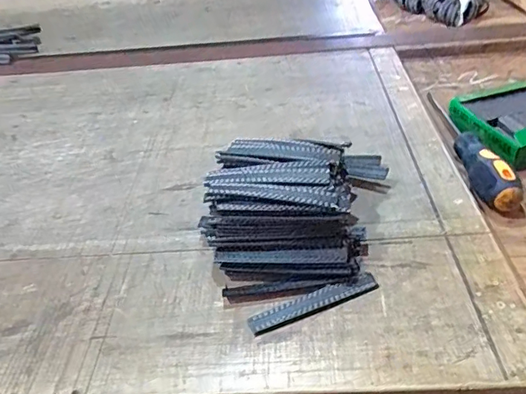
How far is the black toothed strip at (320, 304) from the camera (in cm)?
31.3
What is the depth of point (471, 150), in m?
0.432
